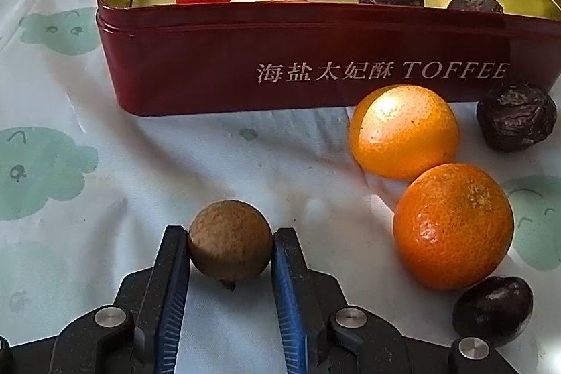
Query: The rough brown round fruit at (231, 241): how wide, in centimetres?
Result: 2.5 cm.
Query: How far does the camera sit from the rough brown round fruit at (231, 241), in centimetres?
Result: 11.0 cm.
